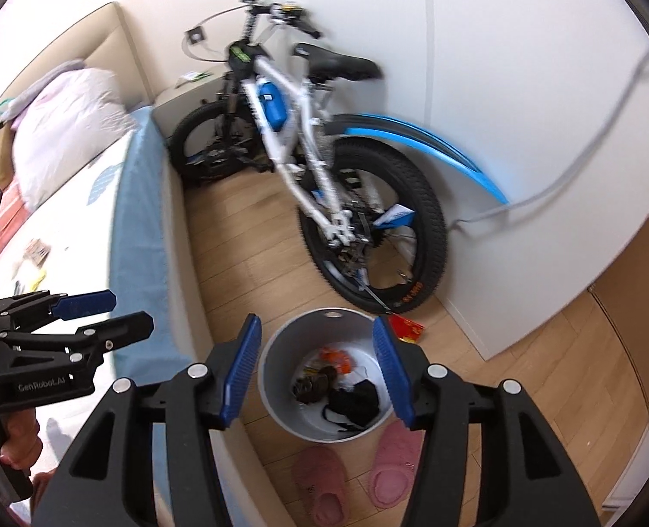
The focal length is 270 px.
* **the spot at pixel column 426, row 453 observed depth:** 4.9 centimetres
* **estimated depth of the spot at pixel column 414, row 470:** 43.2 centimetres
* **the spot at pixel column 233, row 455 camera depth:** 33.6 centimetres
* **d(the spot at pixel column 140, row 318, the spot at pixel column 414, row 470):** 61.1 centimetres
